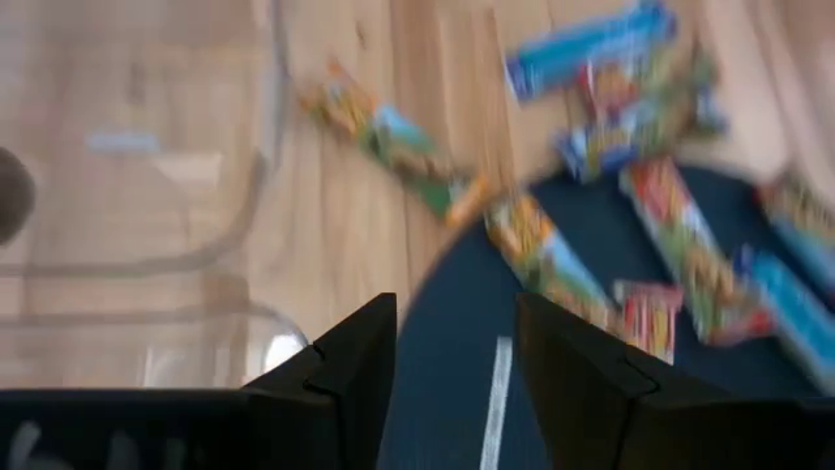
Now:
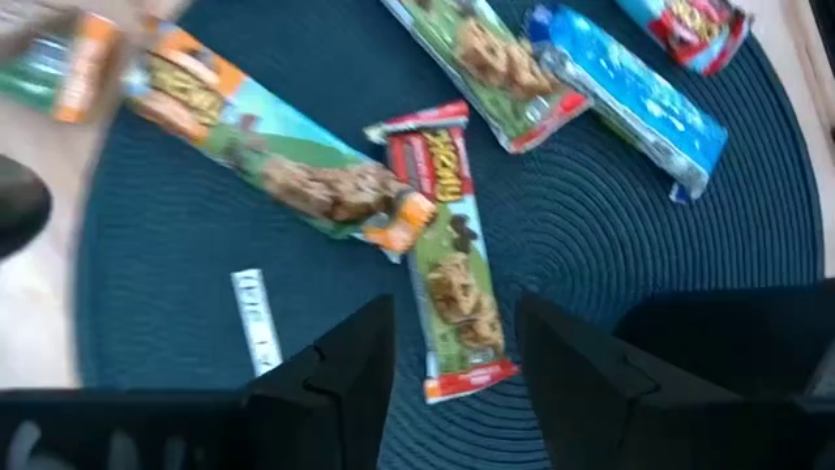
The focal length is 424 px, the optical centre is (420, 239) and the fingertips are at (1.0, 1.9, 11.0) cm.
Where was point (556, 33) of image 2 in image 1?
[757, 272]
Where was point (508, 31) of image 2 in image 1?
[721, 260]
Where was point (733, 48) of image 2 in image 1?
out of view
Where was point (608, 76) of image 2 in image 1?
[792, 316]
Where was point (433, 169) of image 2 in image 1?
[652, 330]
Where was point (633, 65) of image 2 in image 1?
[815, 314]
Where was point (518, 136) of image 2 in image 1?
[712, 333]
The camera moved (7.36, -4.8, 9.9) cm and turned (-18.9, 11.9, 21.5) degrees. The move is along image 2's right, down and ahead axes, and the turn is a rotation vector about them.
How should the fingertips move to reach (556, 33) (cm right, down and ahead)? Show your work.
In image 1: (757, 272)
Lens distortion: too large to triangulate
Depth by eye ≈ 18.5 cm
Right of the camera = (x − centre x) × depth / focal length = (556 − 420) × 18.5 / 424 = 5.9 cm
Down from the camera = (y − centre y) × depth / focal length = (33 − 239) × 18.5 / 424 = -9.0 cm
From the fingertips = (right, down, depth) − fingertips = (5.9, -9.0, 18.5) − (1.0, 1.9, 11.0) = (4.9, -10.9, 7.5) cm
Between the fingers? no
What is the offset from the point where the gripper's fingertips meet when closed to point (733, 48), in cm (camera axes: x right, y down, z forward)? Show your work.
In image 1: out of view, so can't triangulate
Depth by eye ≈ 20.4 cm
Right of the camera ≈ 15.3 cm
Down from the camera ≈ -9.3 cm
From the fingertips = (right, down, depth) − fingertips = (15.3, -9.3, 20.4) − (1.0, 1.9, 11.0) = (14.3, -11.2, 9.4) cm
Between the fingers? no
